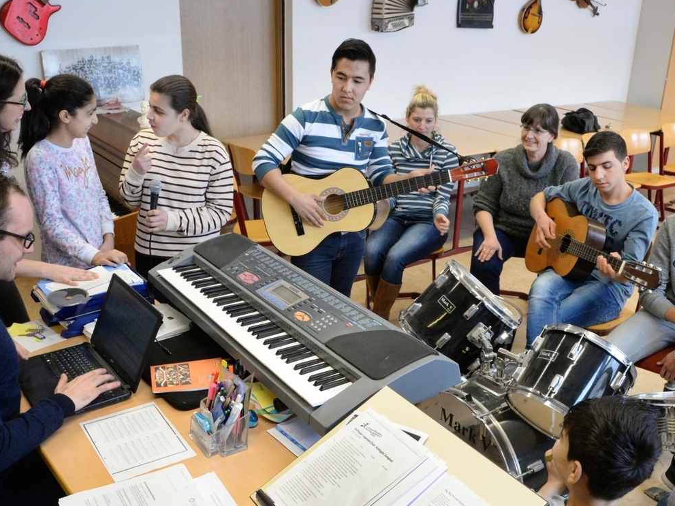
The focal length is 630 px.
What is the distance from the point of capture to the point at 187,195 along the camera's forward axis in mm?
2472

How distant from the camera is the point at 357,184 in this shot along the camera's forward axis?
2763mm

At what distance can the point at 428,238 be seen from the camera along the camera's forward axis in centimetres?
336

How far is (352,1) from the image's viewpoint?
498cm

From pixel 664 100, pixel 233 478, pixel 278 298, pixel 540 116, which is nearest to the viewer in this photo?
pixel 233 478

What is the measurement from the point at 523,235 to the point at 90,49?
285cm

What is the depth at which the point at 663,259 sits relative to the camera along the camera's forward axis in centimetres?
262

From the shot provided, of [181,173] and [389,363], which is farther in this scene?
[181,173]

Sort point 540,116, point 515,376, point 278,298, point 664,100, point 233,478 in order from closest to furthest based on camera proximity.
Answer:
1. point 233,478
2. point 278,298
3. point 515,376
4. point 540,116
5. point 664,100

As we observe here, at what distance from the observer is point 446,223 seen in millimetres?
3240

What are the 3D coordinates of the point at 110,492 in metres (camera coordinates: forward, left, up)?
(1.31, 0.46, -0.49)

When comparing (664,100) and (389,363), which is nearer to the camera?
(389,363)

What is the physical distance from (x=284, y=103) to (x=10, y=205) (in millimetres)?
3800

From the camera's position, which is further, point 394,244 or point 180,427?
point 394,244

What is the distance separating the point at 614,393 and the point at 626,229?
948mm

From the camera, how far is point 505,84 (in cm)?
630

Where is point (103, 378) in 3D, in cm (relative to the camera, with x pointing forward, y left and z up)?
(162, 59, -32)

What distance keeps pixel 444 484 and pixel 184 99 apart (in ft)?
5.73

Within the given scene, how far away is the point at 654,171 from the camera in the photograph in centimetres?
694

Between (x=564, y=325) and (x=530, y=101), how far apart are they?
16.1 ft

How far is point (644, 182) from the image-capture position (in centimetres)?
528

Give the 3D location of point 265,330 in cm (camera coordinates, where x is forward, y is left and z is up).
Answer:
(172, 19, -21)

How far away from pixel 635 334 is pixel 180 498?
2032 millimetres
